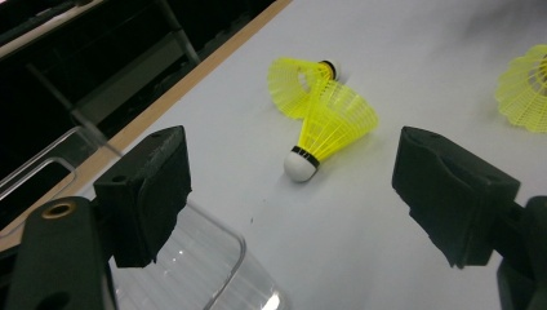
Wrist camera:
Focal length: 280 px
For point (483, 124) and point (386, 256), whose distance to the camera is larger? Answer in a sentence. Point (483, 124) is further.
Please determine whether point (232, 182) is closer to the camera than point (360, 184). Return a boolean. false
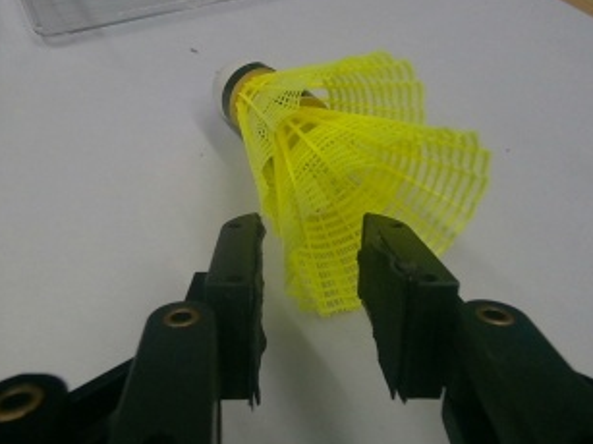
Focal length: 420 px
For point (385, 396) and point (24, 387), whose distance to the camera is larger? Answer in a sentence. Point (385, 396) is further.
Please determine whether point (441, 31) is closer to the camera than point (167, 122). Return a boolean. false
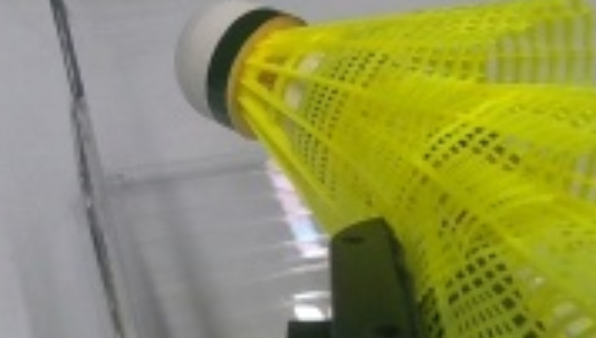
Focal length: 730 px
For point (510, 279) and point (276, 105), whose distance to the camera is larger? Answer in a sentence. Point (276, 105) is further.
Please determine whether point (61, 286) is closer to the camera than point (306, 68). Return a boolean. false
